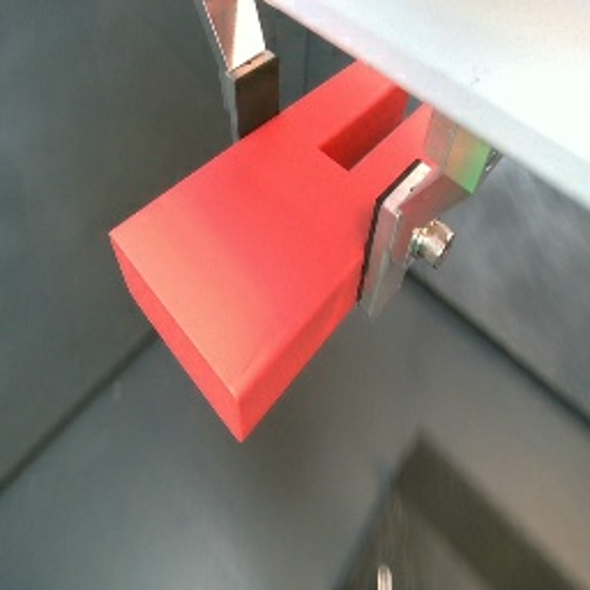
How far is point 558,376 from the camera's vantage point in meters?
0.308

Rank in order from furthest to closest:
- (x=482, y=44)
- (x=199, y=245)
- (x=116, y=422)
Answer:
1. (x=116, y=422)
2. (x=199, y=245)
3. (x=482, y=44)

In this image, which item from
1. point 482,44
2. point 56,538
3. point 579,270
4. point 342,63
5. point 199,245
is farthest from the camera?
point 342,63

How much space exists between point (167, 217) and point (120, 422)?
200mm

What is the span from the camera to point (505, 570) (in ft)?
0.770

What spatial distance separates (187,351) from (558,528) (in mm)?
304

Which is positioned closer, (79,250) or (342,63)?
(79,250)

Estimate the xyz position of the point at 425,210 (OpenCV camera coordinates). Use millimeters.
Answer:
(41, -20, 108)

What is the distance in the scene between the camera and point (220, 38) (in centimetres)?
13.5

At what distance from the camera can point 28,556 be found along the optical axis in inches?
9.39

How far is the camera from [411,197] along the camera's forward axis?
10.6 cm

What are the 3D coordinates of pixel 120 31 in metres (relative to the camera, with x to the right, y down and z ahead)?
(-0.132, -0.158, 0.282)

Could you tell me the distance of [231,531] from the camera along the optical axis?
0.831 ft

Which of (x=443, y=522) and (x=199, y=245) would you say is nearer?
(x=199, y=245)

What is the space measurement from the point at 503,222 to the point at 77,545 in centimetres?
39.0

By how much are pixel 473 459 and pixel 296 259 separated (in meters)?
0.245

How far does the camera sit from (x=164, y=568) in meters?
0.240

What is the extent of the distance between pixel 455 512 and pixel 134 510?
0.224 metres

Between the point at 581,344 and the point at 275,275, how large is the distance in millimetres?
314

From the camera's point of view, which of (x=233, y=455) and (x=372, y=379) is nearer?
(x=233, y=455)

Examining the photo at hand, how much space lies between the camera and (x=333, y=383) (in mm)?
308

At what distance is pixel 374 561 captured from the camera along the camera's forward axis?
24.5cm

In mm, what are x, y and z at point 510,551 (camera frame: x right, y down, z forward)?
(145, 124, 233)
